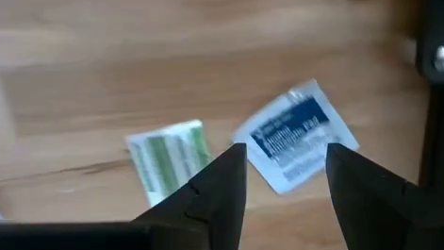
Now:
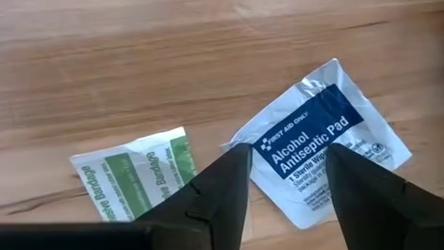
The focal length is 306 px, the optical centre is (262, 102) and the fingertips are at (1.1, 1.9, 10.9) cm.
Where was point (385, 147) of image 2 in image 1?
[341, 140]
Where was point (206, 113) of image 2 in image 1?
[219, 111]
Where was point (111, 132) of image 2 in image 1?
[154, 121]
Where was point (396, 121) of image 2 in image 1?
[356, 123]
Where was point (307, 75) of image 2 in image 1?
[293, 88]
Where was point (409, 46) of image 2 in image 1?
[364, 69]
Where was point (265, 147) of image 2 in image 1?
[259, 136]
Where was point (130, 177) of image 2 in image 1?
[163, 154]
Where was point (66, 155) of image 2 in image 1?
[123, 135]
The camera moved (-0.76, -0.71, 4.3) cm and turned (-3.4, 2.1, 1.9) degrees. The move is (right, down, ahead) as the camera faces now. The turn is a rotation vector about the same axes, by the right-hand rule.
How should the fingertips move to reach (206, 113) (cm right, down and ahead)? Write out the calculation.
Match in image 1: (219, 111)
Lens distortion: small
Corrected for the turn = (219, 111) rotated by (3.4, -2.1, -1.9) degrees = (208, 94)
Shift in y = 94 - 113 = -19 px
Pixels from centre = 94 - 102 = -8 px
Depth = (focal length * move down - pixels from centre * move ahead) / shift = (306 * (-0.71) - (-8) * 4.3) / (-19) = (-217.26 - (-34.4)) / (-19) = -182.86 / (-19) = 9.6 cm
Right of the camera = (x - centre x) * depth / focal length = (206 - 262) * 9.6 / 306 = -1.8 cm
Down from the camera = (y - centre y) * depth / focal length = (113 - 102) * 9.6 / 306 = 0.3 cm
Offset = (right, down, depth) - fingertips = (-1.8, 0.3, 9.6) - (1.1, 1.9, 10.9) = (-2.9, -1.6, -1.3) cm
Would closing now pinch that exact spot? no
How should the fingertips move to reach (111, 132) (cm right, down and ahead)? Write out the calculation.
Match in image 1: (154, 121)
Lens distortion: small
Corrected for the turn = (154, 121) rotated by (3.4, -2.1, -1.9) degrees = (142, 107)
Shift in x = 142 - 111 = 31 px
Pixels from centre = 142 - 262 = -120 px
Depth = (focal length * move right - pixels from centre * move ahead) / shift = (306 * (-0.76) - (-120) * 4.3) / 31 = (-232.56 - (-516)) / 31 = 283.44 / 31 = 9.1 cm
Right of the camera = (x - centre x) * depth / focal length = (111 - 262) * 9.1 / 306 = -4.5 cm
Down from the camera = (y - centre y) * depth / focal length = (132 - 102) * 9.1 / 306 = 0.9 cm
Offset = (right, down, depth) - fingertips = (-4.5, 0.9, 9.1) - (1.1, 1.9, 10.9) = (-5.6, -1.0, -1.8) cm
Would closing now pinch that exact spot? no
